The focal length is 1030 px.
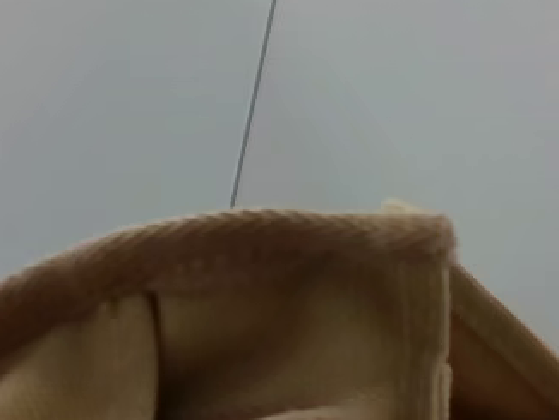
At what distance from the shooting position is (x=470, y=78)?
653 mm

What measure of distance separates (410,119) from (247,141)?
0.123 meters

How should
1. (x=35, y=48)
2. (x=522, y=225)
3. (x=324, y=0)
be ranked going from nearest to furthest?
1. (x=522, y=225)
2. (x=324, y=0)
3. (x=35, y=48)

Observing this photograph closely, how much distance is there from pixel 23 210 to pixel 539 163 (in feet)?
1.332

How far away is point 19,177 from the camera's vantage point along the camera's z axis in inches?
32.53

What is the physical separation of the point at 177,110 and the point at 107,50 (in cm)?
9.6

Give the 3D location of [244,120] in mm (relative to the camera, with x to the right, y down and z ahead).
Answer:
(-25, -63, 735)

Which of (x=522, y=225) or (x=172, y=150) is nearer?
(x=522, y=225)

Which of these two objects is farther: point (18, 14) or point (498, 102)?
point (18, 14)

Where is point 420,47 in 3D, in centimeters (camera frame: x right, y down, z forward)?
(9.3, -10.7, 68.0)

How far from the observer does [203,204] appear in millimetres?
730

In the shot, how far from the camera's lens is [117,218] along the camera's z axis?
76.4cm

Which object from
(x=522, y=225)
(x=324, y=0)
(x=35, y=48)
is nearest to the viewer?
(x=522, y=225)

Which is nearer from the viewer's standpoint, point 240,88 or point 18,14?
point 240,88

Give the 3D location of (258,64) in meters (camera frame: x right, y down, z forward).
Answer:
(-0.015, -0.104, 0.745)

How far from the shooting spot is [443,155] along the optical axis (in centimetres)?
64.6

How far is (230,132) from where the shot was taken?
73.8 centimetres

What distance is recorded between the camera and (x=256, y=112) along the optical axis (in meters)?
0.732

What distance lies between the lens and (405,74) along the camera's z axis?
679mm

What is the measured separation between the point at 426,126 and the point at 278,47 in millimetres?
138

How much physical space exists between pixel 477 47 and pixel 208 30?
0.711ft

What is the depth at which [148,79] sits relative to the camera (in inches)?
31.18

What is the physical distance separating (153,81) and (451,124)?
24.9cm
